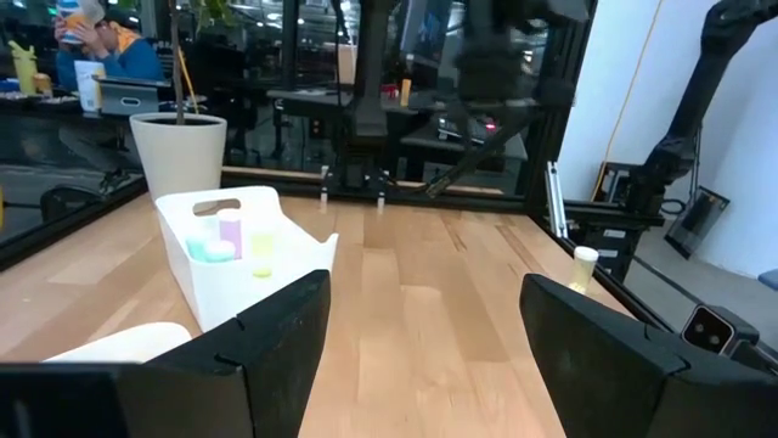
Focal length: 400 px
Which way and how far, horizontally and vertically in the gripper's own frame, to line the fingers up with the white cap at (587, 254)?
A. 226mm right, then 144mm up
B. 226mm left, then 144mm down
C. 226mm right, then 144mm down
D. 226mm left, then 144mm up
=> C
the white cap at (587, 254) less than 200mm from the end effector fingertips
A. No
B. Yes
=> A
